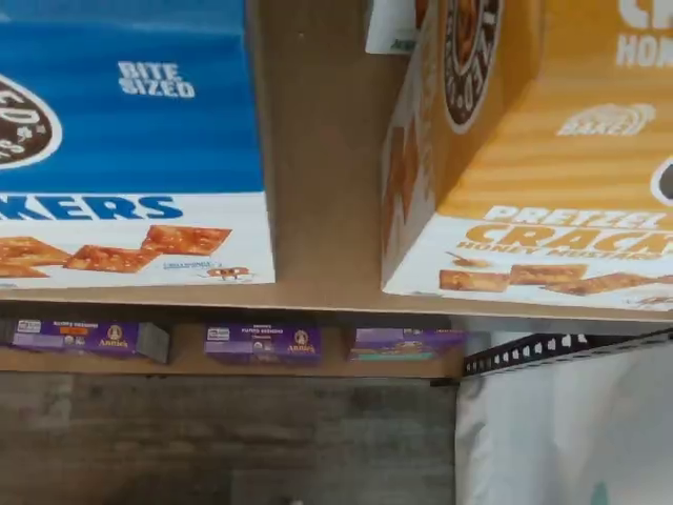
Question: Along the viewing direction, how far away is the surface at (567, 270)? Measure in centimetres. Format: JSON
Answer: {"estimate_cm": 23.9}

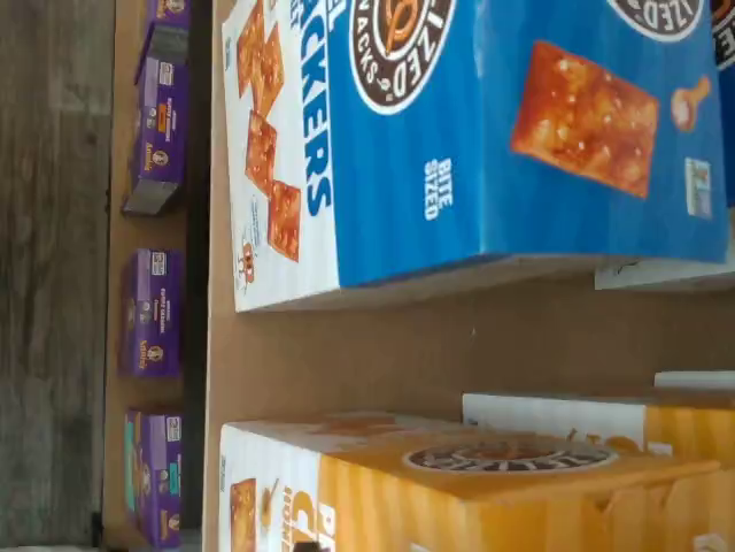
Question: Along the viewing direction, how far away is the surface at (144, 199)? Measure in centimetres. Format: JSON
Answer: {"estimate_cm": 84.6}

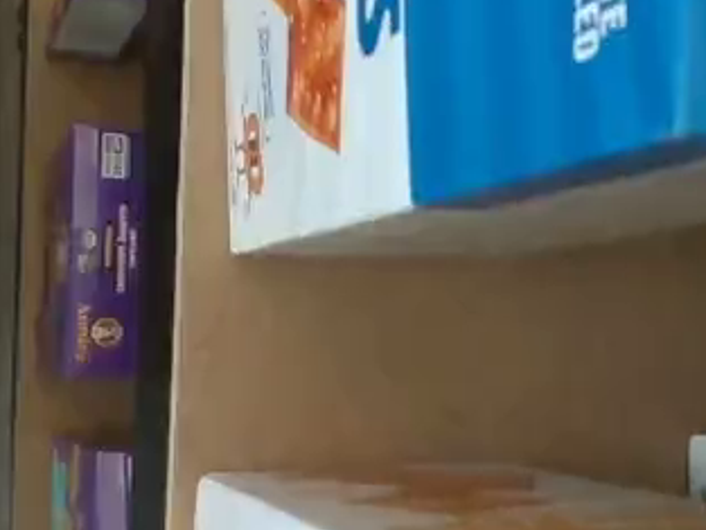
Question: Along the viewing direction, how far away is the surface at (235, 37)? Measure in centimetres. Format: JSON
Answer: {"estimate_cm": 31.2}

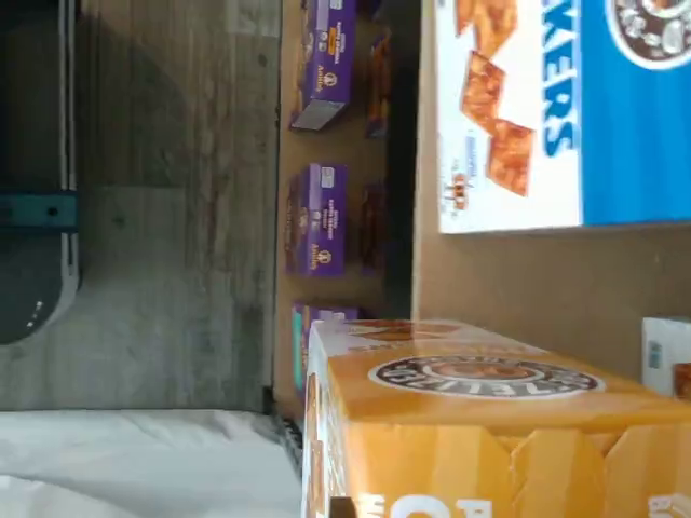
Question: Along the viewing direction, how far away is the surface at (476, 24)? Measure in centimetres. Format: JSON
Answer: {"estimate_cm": 29.2}

